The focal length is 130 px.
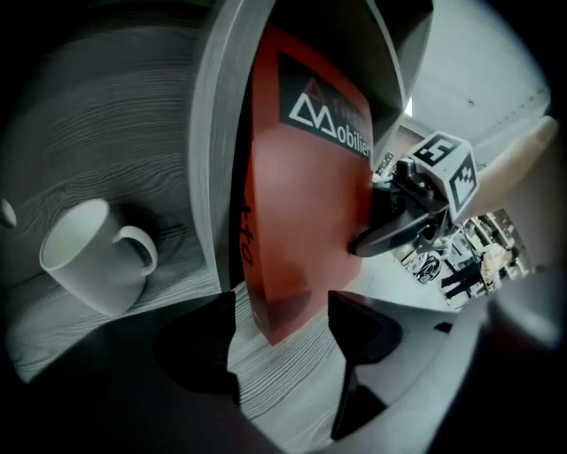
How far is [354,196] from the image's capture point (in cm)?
12.9

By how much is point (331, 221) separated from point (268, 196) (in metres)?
0.07

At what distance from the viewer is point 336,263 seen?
0.442 ft

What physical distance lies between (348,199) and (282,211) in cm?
8.2

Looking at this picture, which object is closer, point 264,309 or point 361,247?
point 264,309

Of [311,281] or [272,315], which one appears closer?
[272,315]

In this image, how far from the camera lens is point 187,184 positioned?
0.16 meters

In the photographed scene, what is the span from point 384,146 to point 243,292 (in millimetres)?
316

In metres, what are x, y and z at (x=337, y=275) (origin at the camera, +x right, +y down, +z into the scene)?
(0.064, 0.055, 0.144)

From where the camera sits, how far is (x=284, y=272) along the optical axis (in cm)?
8.8

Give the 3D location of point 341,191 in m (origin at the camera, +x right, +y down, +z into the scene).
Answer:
(0.052, -0.032, 0.112)

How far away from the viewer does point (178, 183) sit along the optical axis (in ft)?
0.49

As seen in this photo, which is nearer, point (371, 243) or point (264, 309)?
point (264, 309)

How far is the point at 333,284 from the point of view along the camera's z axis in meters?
0.14

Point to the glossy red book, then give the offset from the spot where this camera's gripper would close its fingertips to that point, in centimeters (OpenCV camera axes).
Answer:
[301,205], offset (0.4, -6.8, -2.5)

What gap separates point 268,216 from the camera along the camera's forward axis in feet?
0.24

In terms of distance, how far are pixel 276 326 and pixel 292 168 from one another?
121 mm

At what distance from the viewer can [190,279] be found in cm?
13.6
